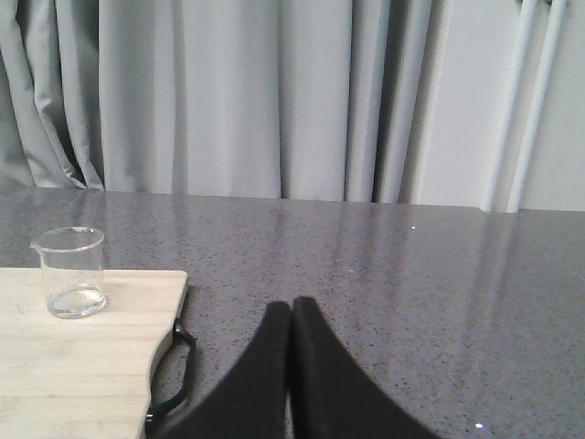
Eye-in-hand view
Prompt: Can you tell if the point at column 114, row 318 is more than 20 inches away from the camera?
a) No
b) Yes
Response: a)

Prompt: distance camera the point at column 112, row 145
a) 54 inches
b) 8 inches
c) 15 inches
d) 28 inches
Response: d)

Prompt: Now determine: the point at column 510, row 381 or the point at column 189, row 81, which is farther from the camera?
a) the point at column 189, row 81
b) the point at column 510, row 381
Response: a)

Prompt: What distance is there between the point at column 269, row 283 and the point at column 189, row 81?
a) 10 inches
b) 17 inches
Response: b)

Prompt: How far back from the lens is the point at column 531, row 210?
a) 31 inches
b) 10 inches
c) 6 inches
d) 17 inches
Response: a)

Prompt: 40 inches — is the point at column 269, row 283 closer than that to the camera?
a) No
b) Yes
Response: b)

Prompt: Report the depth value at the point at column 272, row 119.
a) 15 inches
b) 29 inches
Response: b)

